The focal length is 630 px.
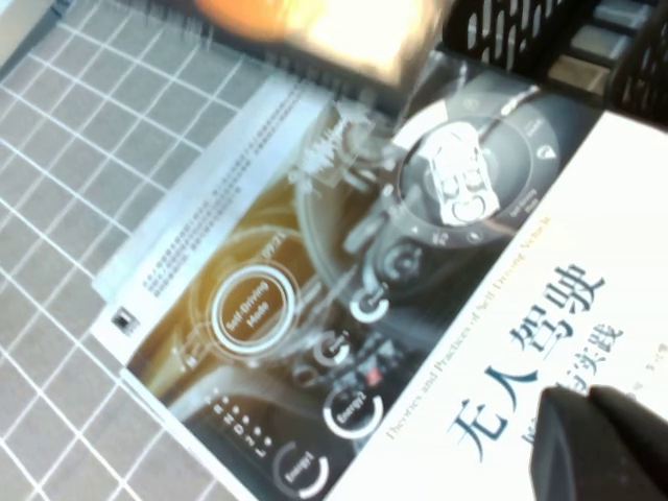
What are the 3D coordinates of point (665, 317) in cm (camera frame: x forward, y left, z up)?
(20.3, -10.6, -1.7)

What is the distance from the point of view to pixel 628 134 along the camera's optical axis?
0.769 feet

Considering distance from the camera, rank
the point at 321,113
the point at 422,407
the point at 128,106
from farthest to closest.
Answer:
the point at 128,106, the point at 321,113, the point at 422,407

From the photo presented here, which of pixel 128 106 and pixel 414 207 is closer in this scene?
pixel 414 207

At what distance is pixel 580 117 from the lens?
245 mm

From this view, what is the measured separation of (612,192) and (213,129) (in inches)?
10.92

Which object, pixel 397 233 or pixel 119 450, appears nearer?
pixel 397 233

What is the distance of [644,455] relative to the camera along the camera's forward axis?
91 millimetres

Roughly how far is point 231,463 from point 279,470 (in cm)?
2.0

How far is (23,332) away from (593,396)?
39.3 cm

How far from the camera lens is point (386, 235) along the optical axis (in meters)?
0.254

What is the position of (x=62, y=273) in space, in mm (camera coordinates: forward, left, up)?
(424, 180, -6)

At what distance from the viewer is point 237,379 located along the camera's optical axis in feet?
0.827

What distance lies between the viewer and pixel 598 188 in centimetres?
23.0

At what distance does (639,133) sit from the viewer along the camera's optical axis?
0.765ft

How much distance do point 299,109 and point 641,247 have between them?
6.32 inches

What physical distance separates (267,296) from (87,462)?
17.8cm

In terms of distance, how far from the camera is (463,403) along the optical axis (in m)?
0.216

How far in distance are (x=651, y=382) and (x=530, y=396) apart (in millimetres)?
36

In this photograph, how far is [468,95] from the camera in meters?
0.267

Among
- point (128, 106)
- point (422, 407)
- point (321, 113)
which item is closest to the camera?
point (422, 407)

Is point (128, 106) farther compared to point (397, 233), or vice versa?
point (128, 106)

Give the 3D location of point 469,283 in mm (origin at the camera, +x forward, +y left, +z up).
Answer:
(233, -51, -7)
